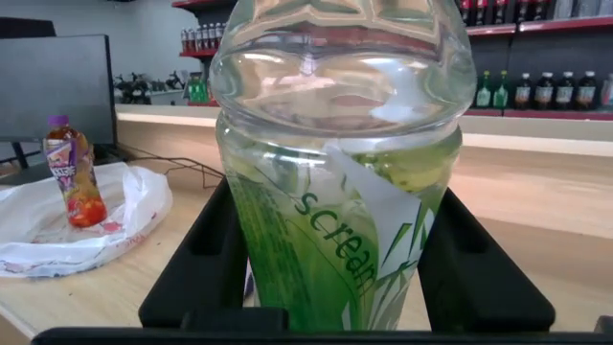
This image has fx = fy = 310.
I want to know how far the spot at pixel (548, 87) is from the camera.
about 148.2 cm
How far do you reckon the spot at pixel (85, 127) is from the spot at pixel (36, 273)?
about 53.0 cm
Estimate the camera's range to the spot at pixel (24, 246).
about 48.4 cm
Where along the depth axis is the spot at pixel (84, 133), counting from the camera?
about 88.1 cm
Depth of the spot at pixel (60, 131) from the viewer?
about 58.2 cm
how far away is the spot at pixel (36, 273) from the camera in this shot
about 47.7 cm
